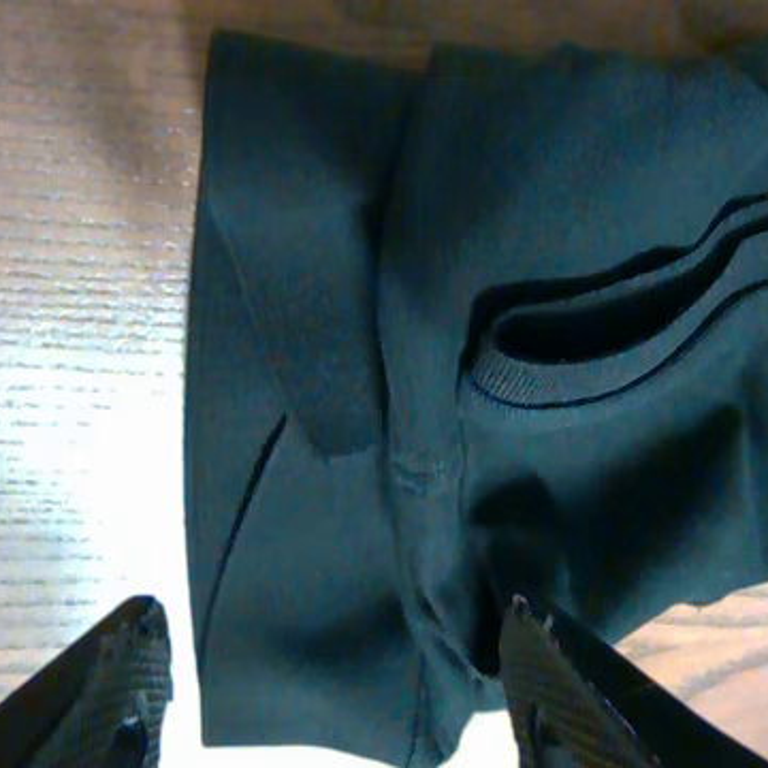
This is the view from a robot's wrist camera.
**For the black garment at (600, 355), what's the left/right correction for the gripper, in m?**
For the black garment at (600, 355): 0.064m to the right.

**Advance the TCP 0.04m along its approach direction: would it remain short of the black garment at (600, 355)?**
yes

